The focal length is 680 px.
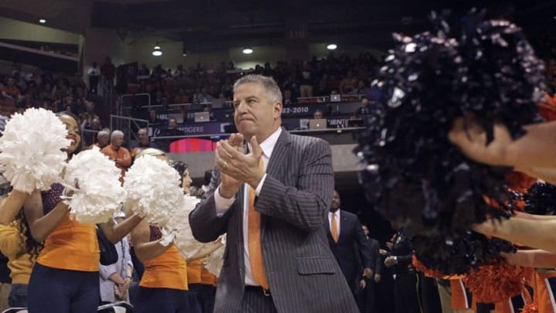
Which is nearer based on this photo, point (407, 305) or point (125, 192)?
point (125, 192)

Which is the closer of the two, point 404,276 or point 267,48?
point 404,276

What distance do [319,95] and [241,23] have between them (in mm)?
6379

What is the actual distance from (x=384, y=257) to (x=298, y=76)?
9.07 metres

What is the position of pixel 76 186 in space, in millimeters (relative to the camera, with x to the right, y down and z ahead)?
(-1022, 152, 3436)

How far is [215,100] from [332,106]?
5188mm

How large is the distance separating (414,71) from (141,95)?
18371mm

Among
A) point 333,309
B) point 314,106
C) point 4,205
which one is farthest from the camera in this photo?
point 314,106

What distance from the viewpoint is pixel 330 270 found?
2.78 metres

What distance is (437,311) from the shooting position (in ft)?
29.1

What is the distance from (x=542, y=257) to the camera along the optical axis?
2352 millimetres

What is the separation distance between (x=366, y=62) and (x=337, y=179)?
8.38 metres

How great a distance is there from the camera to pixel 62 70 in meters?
23.6

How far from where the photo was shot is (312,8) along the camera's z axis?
2311 centimetres

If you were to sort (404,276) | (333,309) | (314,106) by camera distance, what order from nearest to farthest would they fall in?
1. (333,309)
2. (404,276)
3. (314,106)

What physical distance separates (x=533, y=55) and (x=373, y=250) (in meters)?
8.93

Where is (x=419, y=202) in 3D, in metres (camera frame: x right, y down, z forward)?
(0.26, 0.09, 1.27)

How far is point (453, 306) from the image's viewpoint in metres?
5.80

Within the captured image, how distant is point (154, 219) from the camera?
3.69 m

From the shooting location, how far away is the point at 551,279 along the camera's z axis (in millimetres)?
3191

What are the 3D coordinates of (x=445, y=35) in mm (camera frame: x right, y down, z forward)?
(335, -242, 1361)

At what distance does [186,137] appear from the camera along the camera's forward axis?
520 inches

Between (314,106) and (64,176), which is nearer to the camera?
(64,176)
